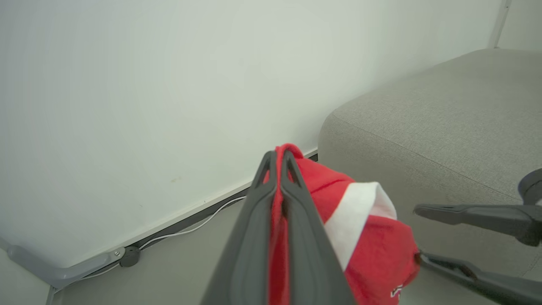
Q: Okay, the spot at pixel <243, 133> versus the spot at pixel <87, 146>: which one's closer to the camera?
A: the spot at pixel <87, 146>
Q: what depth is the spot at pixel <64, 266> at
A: 51.5 centimetres
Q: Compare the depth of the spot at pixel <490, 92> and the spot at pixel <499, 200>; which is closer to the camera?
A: the spot at pixel <499, 200>
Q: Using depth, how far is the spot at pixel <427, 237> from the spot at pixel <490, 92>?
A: 38.0 centimetres
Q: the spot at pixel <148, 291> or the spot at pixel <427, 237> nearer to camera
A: the spot at pixel <427, 237>
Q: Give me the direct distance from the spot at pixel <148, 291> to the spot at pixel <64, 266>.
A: 24.0 centimetres
